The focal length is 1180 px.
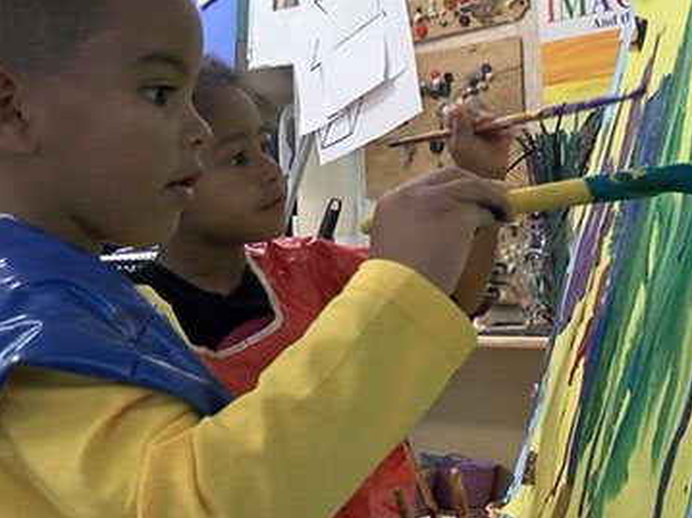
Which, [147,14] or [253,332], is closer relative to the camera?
[147,14]

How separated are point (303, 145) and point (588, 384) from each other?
1.19m

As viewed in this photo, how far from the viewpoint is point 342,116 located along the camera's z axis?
191 centimetres

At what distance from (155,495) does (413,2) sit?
1.90 m

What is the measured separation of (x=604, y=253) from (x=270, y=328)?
1.03 feet

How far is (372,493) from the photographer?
1.09 meters

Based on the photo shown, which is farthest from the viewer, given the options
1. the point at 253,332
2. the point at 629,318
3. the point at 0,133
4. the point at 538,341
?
the point at 538,341

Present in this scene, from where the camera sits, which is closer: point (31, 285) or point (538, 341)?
point (31, 285)

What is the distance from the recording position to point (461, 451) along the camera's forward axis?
7.44ft

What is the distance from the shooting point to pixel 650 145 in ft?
2.76

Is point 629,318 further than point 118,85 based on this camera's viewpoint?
Yes

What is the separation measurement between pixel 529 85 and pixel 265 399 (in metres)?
1.68

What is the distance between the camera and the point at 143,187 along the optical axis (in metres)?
0.61

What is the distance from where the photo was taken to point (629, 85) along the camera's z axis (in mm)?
1063

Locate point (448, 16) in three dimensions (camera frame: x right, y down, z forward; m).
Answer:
(0.19, -0.45, 2.21)

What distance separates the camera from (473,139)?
0.93m

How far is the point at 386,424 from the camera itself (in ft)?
1.67

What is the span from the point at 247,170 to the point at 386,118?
73cm

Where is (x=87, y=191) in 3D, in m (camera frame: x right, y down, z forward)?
(-0.13, -0.03, 0.61)

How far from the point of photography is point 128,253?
62.5 inches

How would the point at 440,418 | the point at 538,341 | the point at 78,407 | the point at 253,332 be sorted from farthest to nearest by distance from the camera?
the point at 440,418 > the point at 538,341 > the point at 253,332 > the point at 78,407

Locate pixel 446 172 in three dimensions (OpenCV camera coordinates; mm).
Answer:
(49, -42, 576)

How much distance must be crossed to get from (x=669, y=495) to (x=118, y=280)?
28 cm
